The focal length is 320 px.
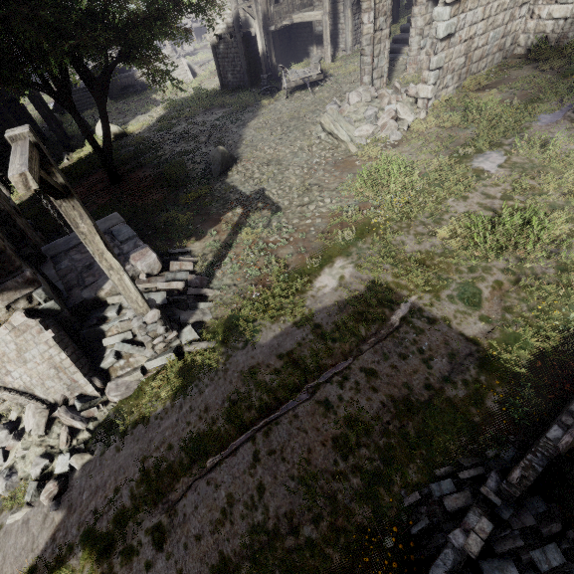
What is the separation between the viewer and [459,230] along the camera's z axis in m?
7.34

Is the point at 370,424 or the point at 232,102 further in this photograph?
the point at 232,102

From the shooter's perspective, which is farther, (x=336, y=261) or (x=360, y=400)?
(x=336, y=261)

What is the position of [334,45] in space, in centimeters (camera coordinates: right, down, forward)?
(319, -1636, 2129)

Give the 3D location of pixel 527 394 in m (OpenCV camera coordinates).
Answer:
(3.71, 1.65, 5.09)

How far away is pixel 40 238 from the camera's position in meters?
10.3

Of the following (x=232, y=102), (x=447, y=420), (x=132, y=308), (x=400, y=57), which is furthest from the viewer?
(x=232, y=102)

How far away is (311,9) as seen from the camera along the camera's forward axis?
20.4 meters

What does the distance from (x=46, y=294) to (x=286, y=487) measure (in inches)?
230

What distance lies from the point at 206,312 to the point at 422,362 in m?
4.78

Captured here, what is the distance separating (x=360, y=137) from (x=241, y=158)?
479 centimetres

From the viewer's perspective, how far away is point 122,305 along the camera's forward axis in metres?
7.55

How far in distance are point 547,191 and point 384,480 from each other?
294 inches

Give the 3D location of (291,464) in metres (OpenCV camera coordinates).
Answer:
(0.07, 2.77, 5.06)

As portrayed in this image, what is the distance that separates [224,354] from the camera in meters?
6.66

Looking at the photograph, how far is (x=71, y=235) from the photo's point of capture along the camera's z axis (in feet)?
30.9

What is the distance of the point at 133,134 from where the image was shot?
19.4 metres

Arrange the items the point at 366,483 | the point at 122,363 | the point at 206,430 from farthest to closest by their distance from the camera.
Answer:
the point at 122,363, the point at 206,430, the point at 366,483

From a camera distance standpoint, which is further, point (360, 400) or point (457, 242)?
point (457, 242)

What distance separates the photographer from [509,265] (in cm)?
645

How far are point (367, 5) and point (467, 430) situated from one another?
14.1 metres

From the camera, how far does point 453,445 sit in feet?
15.9

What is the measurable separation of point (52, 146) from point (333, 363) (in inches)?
1014
